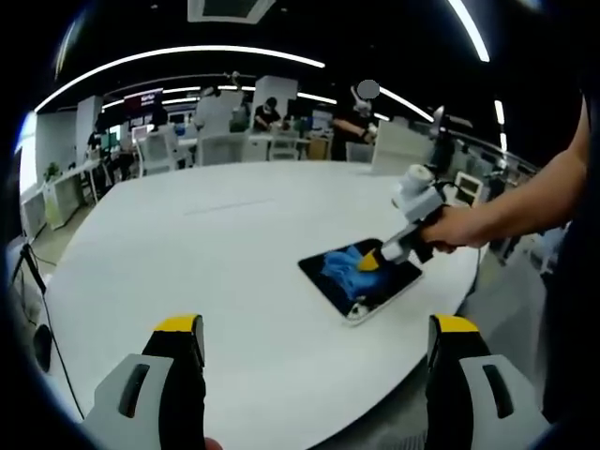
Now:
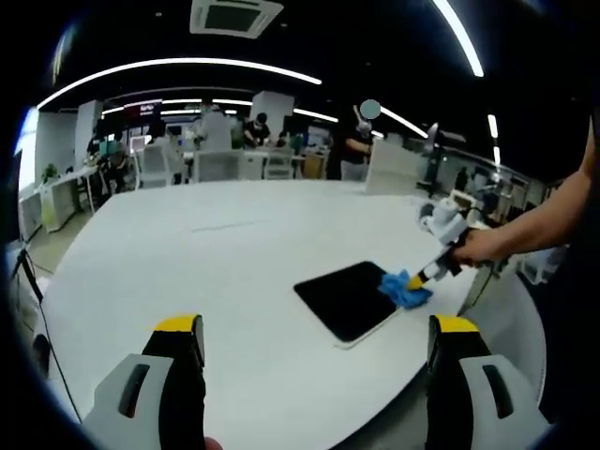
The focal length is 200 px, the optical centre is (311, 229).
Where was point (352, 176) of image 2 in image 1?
[358, 158]
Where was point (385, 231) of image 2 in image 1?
[391, 210]
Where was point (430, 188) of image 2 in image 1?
[437, 171]
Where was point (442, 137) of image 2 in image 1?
[448, 121]
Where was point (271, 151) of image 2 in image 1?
[276, 134]
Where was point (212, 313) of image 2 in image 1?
[213, 291]
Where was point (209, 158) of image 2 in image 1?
[213, 143]
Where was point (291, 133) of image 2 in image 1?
[295, 117]
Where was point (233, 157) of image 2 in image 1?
[238, 142]
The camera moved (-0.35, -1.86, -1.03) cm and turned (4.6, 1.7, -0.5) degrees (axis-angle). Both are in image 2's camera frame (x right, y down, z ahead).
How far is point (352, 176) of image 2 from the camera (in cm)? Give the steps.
In image 1: (358, 158)
Lens distortion: small
Without the rotation = (358, 158) rotated by (-4.6, -1.7, 0.5) degrees = (351, 176)
Shift in x = 351 − 352 = -1 px, too small to triangulate
Estimated depth ≈ 170.3 cm
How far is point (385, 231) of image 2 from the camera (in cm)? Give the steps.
In image 1: (391, 210)
Lens distortion: small
Without the rotation = (391, 210) rotated by (-4.6, -1.7, 0.5) degrees = (384, 227)
Shift in y = 227 − 231 = -4 px, too small to triangulate
Estimated depth ≈ 72.1 cm
